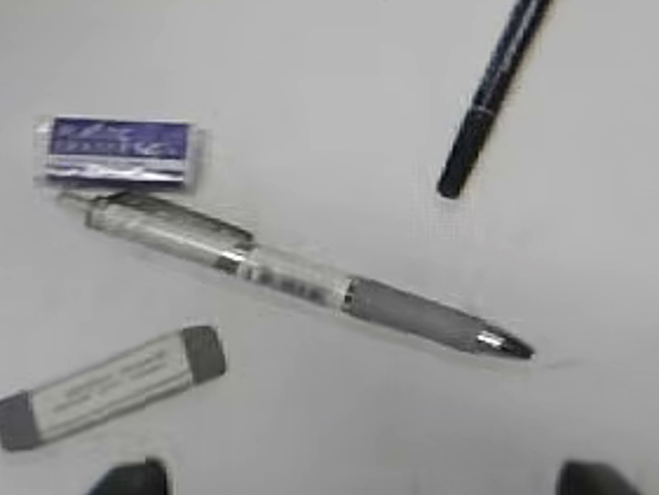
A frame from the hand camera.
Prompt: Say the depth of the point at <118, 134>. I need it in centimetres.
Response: 35 cm

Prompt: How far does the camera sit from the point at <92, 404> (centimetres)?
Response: 34 cm

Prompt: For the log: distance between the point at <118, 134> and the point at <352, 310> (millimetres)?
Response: 90 mm

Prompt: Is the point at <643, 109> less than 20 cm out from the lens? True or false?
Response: False

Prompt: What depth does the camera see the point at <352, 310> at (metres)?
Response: 0.34 m

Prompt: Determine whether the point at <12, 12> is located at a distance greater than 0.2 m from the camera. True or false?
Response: True

